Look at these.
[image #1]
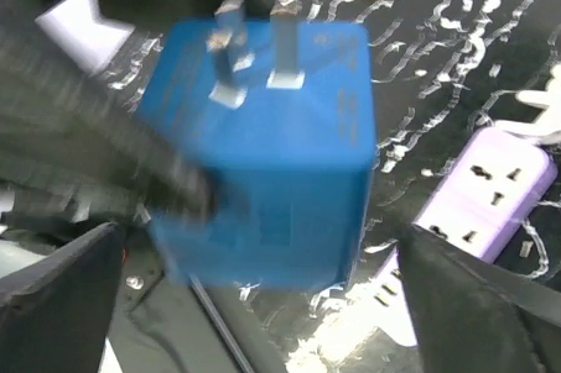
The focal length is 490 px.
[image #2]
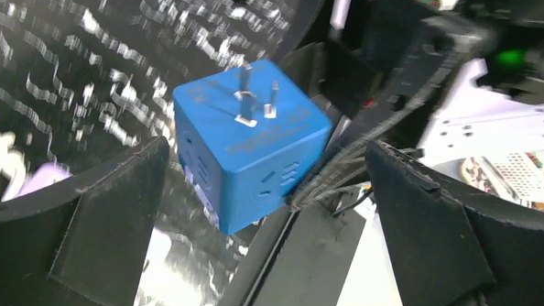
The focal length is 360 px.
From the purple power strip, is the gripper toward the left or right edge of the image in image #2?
right
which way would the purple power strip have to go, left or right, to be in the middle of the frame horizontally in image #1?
left
